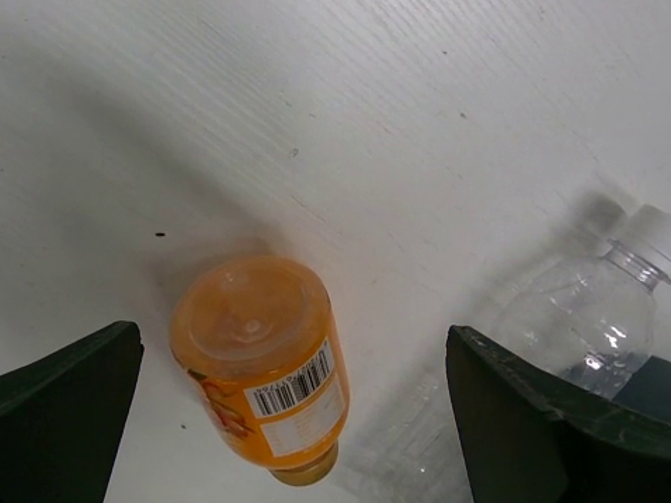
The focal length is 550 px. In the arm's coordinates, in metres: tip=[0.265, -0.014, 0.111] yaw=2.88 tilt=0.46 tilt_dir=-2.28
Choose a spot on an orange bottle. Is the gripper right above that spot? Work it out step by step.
Orange bottle: at (253, 326)
Where the gripper would land: (249, 207)
Gap right in the image ~ -0.005 m
Gap up in the image ~ -0.027 m
Image right, in the arm's axes = (cos(yaw), sin(yaw)) = (cos(2.88), sin(2.88)) = (-0.966, 0.259)
Image up, in the arm's axes = (-sin(yaw), cos(yaw)) = (-0.259, -0.966)
Move = gap right * image right + gap up * image up = -0.005 * (-0.966, 0.259) + (-0.027) * (-0.259, -0.966) = (0.012, 0.025) m
Goal = tip + move = (0.265, -0.014) + (0.012, 0.025) = (0.277, 0.011) m
Length of the move = sqrt(0.012**2 + 0.025**2) = 0.028 m
Lined up (within 0.02 m)? 0.028 >= 0.02, so no
